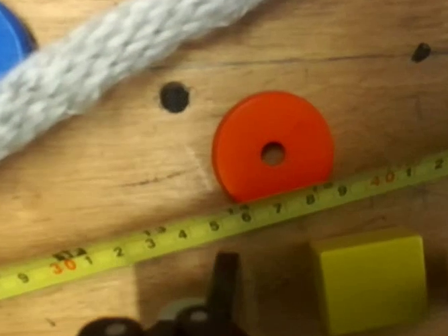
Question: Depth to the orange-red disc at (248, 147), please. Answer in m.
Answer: 0.144m

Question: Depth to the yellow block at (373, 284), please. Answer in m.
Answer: 0.148m

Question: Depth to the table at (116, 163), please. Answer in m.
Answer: 0.154m

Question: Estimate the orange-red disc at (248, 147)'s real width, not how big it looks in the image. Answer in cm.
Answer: 3.6cm

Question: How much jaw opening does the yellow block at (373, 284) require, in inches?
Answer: 1.3in

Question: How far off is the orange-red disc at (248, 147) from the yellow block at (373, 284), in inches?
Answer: 2.2in

